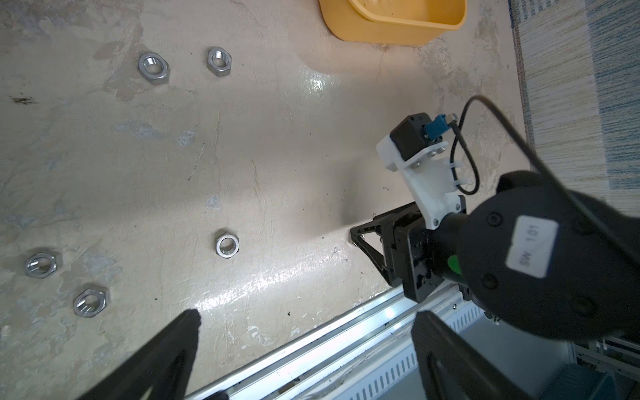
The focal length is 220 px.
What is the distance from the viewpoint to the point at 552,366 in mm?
556

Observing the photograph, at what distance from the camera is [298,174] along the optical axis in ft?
0.935

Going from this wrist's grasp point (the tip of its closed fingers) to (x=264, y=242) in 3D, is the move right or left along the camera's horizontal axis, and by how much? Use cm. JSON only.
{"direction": "left", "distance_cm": 5.4}

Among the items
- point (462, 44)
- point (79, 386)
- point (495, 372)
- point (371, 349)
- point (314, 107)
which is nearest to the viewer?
point (495, 372)

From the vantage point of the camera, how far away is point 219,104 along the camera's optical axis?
0.248 m

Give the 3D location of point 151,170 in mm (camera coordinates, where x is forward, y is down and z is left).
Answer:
(219, -22, 156)

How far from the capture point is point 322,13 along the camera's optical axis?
0.301 meters

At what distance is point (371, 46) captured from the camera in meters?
0.344

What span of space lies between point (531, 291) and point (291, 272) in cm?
22.3

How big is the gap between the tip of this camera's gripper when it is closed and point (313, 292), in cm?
20.6

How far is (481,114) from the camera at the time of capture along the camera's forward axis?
46.8 cm

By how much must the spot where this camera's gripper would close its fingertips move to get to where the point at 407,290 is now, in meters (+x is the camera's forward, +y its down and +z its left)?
(0.108, 0.031, -0.087)

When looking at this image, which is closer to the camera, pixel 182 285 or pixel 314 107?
pixel 182 285

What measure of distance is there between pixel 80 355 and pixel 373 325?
1.067 feet

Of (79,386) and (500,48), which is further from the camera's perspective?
(500,48)

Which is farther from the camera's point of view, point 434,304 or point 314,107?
point 434,304

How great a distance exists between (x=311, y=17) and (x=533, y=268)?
1.109ft

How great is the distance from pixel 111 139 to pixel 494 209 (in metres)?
0.294

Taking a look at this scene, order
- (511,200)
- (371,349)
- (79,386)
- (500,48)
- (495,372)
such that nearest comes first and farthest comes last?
(495,372) → (511,200) → (79,386) → (371,349) → (500,48)

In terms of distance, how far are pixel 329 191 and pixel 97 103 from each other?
25.1cm

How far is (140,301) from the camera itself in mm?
212

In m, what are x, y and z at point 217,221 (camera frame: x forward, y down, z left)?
(0.243, 0.028, 0.100)

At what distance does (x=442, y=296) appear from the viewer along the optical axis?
0.394m

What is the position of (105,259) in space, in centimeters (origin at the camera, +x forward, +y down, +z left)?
(20.2, 5.5, 18.5)

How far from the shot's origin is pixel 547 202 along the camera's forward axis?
92 millimetres

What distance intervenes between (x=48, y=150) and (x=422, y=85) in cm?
48.6

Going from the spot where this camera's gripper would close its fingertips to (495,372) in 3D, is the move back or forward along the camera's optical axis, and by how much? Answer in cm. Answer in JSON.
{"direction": "back", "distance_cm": 2.7}
